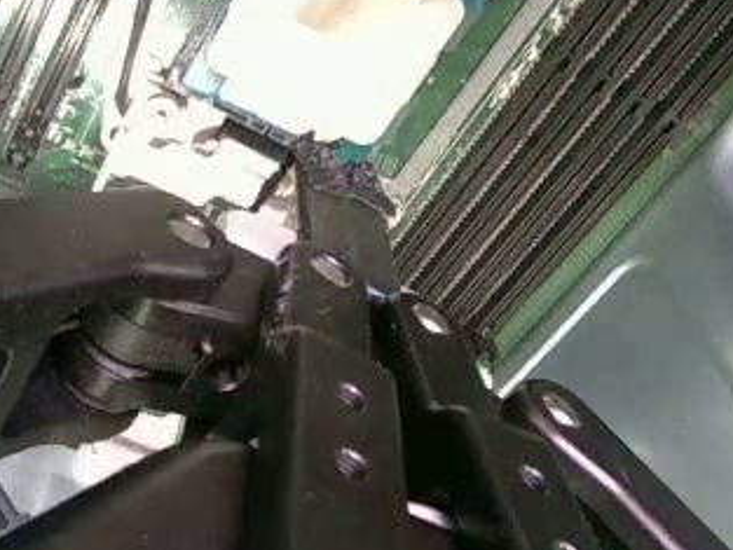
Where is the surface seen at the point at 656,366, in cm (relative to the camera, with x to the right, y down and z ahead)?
(6.3, 2.0, 21.2)

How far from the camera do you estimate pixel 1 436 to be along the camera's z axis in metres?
0.095

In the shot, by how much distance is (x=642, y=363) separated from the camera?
0.713ft

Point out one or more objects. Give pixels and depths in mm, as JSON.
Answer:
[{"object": "cpu", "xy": [333, 22], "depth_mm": 190}]

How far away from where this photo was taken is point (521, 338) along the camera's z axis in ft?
0.825

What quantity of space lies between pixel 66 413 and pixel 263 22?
4.33 inches

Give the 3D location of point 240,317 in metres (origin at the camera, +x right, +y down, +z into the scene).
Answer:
(-0.016, 0.005, 0.114)

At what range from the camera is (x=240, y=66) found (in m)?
0.194

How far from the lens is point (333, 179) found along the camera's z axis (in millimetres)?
155

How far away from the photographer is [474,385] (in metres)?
0.122

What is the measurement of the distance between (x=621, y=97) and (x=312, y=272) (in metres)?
0.116

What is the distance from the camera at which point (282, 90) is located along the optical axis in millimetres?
198

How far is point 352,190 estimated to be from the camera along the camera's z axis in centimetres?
15.5

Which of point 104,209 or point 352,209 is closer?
point 104,209

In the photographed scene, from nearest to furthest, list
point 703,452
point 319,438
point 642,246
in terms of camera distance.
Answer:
point 319,438
point 703,452
point 642,246

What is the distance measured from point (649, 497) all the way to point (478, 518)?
0.105 feet

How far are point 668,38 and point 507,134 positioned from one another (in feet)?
0.128

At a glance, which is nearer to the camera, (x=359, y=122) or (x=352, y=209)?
(x=352, y=209)
